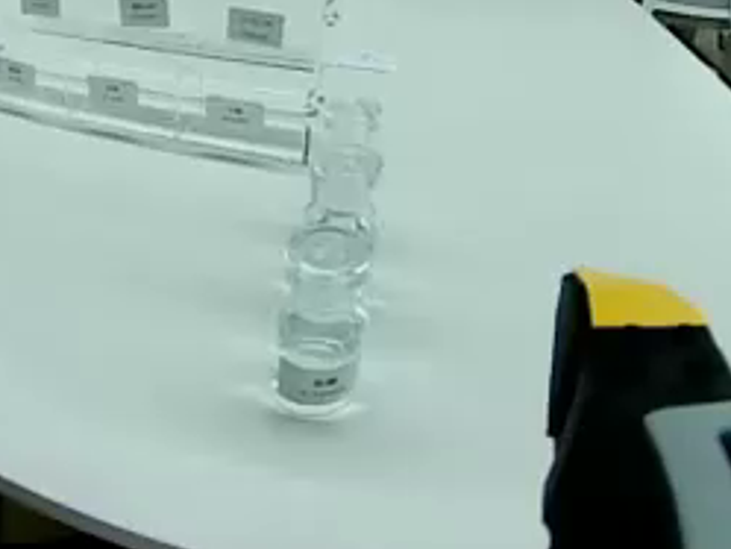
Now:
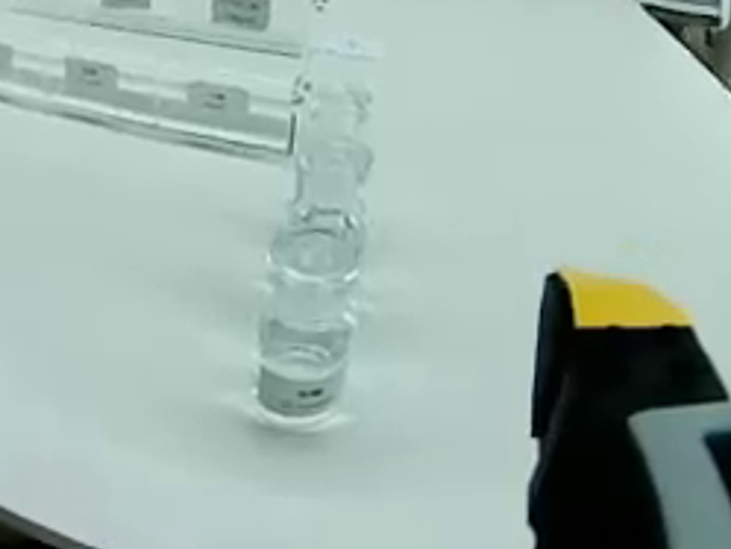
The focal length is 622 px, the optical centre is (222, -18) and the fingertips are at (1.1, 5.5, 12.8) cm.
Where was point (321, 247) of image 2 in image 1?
[334, 245]
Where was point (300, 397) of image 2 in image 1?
[316, 386]
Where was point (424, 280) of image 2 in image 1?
[436, 283]
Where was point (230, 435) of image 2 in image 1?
[247, 424]
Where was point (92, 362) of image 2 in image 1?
[117, 360]
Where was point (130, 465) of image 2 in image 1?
[154, 453]
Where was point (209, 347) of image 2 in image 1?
[228, 347]
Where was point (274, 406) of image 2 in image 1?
[291, 395]
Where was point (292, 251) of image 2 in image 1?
[306, 248]
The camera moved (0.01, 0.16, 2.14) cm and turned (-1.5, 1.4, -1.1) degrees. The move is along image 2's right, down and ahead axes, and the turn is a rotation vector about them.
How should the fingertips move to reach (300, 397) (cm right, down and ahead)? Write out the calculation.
In image 1: (316, 386)
Lens distortion: significant, but it mostly cancels in the depth
Corrected for the turn = (316, 386) rotated by (1.5, -1.4, 1.1) degrees = (292, 364)
Disparity in y = 364 - 397 = -33 px
Pixels from centre = 364 - (-18) = 382 px
Depth = (focal length * move down - pixels from centre * move ahead) / disparity = (622 * 0.16 - 382 * 2.14) / (-33) = (99.52 - 817.48) / (-33) = -717.96 / (-33) = 21.8 cm
Right of the camera: about 3.3 cm
Down from the camera: about 17.5 cm
From the fingertips = (right, down, depth) - fingertips = (3.3, 17.5, 21.8) - (1.1, 5.5, 12.8) = (2.2, 12.0, 9.0) cm
Between the fingers? no
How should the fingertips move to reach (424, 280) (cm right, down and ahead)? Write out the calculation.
In image 1: (436, 283)
Lens distortion: too large to triangulate
Depth by eye: about 32.6 cm
Right of the camera: about 12.0 cm
Down from the camera: about 17.8 cm
From the fingertips = (right, down, depth) - fingertips = (12.0, 17.8, 32.6) - (1.1, 5.5, 12.8) = (10.9, 12.3, 19.8) cm
Between the fingers? no
